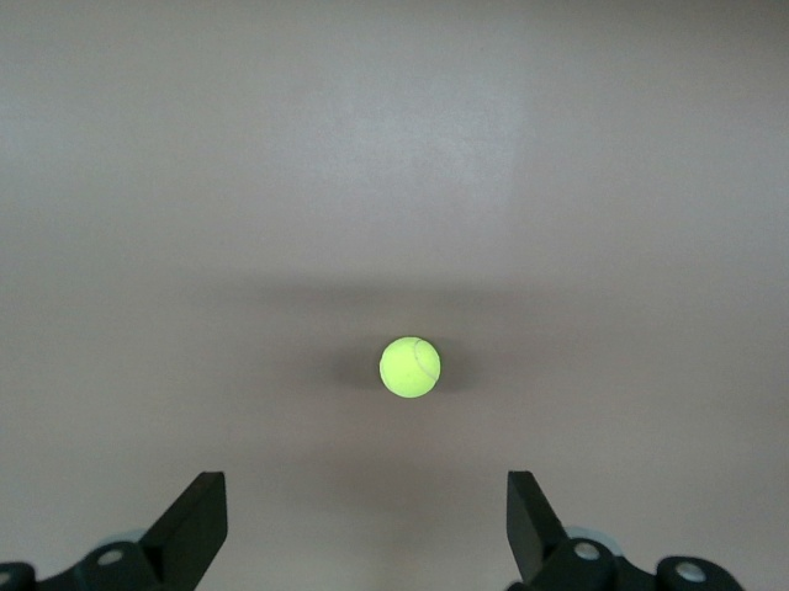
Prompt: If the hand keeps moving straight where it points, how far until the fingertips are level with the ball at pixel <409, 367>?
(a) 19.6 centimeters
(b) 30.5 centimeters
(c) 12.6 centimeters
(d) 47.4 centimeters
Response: b

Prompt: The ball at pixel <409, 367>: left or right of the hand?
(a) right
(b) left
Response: a

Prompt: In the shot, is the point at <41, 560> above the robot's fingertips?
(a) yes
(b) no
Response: b

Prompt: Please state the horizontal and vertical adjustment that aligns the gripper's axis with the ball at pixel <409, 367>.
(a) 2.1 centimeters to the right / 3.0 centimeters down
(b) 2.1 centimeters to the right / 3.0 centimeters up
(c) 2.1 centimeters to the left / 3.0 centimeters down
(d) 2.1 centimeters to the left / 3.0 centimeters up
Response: a

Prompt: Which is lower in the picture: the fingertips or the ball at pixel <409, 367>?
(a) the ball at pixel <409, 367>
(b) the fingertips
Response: b

